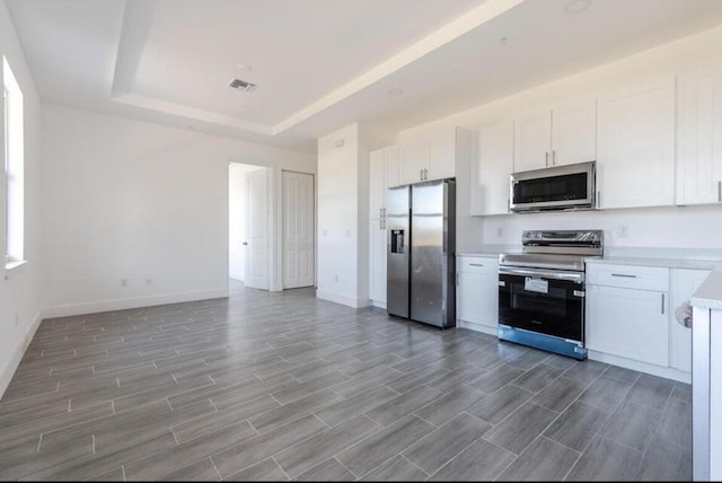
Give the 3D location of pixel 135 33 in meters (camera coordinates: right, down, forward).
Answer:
(-1.96, -1.81, 2.98)

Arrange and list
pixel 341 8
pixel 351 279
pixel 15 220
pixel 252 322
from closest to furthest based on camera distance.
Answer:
pixel 341 8 → pixel 15 220 → pixel 252 322 → pixel 351 279

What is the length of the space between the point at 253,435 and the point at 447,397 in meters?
1.24

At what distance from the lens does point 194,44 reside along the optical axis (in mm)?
3184

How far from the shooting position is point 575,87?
3.54 meters

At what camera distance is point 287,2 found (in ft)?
8.60

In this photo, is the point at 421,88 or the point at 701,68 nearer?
the point at 701,68

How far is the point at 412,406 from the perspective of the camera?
2.16m

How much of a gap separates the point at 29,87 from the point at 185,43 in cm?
179

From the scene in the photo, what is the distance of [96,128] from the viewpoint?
4688 millimetres

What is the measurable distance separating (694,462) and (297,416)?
187 cm

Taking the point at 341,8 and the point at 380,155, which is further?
the point at 380,155

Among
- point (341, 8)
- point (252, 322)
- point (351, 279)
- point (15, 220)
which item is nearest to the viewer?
point (341, 8)

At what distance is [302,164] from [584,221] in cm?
505

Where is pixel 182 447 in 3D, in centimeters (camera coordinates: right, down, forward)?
(-90, 103, 172)

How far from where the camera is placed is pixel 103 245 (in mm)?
4750

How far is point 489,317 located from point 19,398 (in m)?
3.92

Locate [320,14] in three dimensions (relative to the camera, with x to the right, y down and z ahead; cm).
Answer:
(-32, -182, 275)

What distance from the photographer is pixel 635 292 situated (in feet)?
8.88

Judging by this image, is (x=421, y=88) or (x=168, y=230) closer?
(x=421, y=88)

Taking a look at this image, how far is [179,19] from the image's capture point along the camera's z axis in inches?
111

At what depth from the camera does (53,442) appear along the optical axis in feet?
5.82

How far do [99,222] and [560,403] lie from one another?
222 inches
